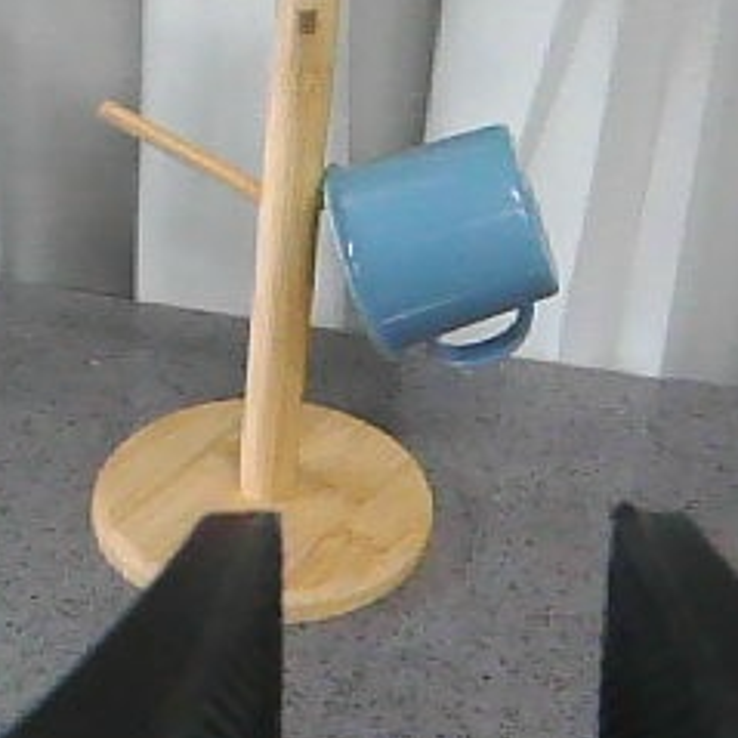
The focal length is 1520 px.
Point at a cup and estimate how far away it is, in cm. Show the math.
Position in the image: (440, 236)
Opposite edges: (349, 282), (542, 228)
Size in pixels = sqrt((542 - 349)**2 + (282 - 228)**2) = 200 px
True size ~ 7.0 cm
Depth = focal length * true size / size in pixels = 1520 * 7.0 / 200 = 53.2 cm
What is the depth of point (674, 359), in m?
0.741
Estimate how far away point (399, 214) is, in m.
0.525
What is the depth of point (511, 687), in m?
0.534
